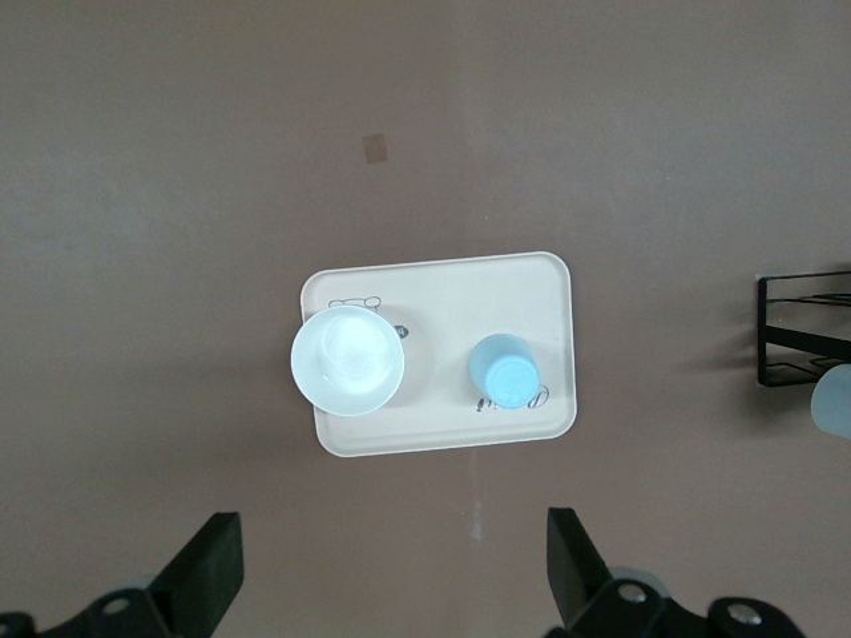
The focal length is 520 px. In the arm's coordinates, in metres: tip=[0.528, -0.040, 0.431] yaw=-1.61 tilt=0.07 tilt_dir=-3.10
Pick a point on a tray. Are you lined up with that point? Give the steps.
Tray: pixel (447, 305)
Going straight down, the gripper lands at: (418, 321)
Offset right in the image ≈ 0.032 m
Offset up in the image ≈ 0.018 m
Image right, in the arm's axes = (cos(yaw), sin(yaw)) = (cos(-1.61), sin(-1.61)) = (-0.039, -0.999)
Image up, in the arm's axes = (-sin(yaw), cos(yaw)) = (0.999, -0.039)
Move = offset right × image right + offset up × image up = 0.032 × (-0.039, -0.999) + 0.018 × (0.999, -0.039) = (0.017, -0.033) m
Target = tip + move = (0.528, -0.040) + (0.017, -0.033) = (0.545, -0.073) m
Length of the move = √(0.017² + (-0.033)²) = 0.037 m
Lined up (within 0.02 m)? 0.037 ≥ 0.02, so no
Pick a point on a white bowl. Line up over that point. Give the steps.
White bowl: pixel (347, 362)
Going straight down, the gripper lands at: (418, 321)
Offset right in the image ≈ -0.081 m
Offset up in the image ≈ -0.042 m
Image right, in the arm's axes = (cos(yaw), sin(yaw)) = (cos(-1.61), sin(-1.61)) = (-0.039, -0.999)
Image up, in the arm's axes = (-sin(yaw), cos(yaw)) = (0.999, -0.039)
Move = offset right × image right + offset up × image up = -0.081 × (-0.039, -0.999) + (-0.042) × (0.999, -0.039) = (-0.039, 0.083) m
Target = tip + move = (0.528, -0.040) + (-0.039, 0.083) = (0.489, 0.043) m
Length of the move = √((-0.039)² + 0.083²) = 0.092 m
Lined up before moving (within 0.02 m)? 0.092 ≥ 0.02, so no
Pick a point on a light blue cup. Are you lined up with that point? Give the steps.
Light blue cup: pixel (503, 371)
Going straight down, the gripper lands at: (418, 321)
Offset right in the image ≈ 0.084 m
Offset up in the image ≈ -0.039 m
Image right, in the arm's axes = (cos(yaw), sin(yaw)) = (cos(-1.61), sin(-1.61)) = (-0.039, -0.999)
Image up, in the arm's axes = (-sin(yaw), cos(yaw)) = (0.999, -0.039)
Move = offset right × image right + offset up × image up = 0.084 × (-0.039, -0.999) + (-0.039) × (0.999, -0.039) = (-0.042, -0.082) m
Target = tip + move = (0.528, -0.040) + (-0.042, -0.082) = (0.486, -0.122) m
Length of the move = √((-0.042)² + (-0.082)²) = 0.092 m
Lined up (within 0.02 m)? 0.092 ≥ 0.02, so no
